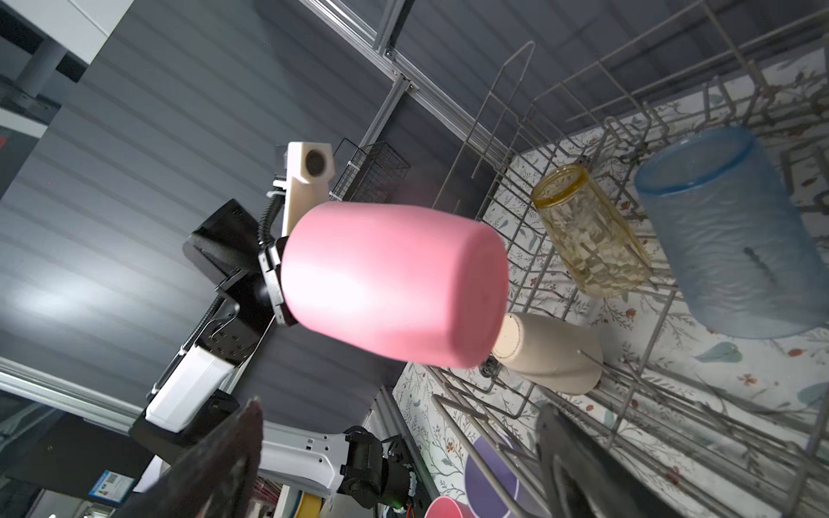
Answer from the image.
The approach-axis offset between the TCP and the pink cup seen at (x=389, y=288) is 3.9cm.
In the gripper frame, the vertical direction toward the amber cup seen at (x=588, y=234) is down.
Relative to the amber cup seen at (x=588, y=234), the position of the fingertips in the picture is lower.
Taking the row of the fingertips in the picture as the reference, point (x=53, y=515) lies below it.
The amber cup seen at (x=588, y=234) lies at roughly 31.4cm from the camera.
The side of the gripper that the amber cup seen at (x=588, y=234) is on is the right.
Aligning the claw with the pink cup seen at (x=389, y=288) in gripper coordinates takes 0.6cm to the left and 2.3cm up.
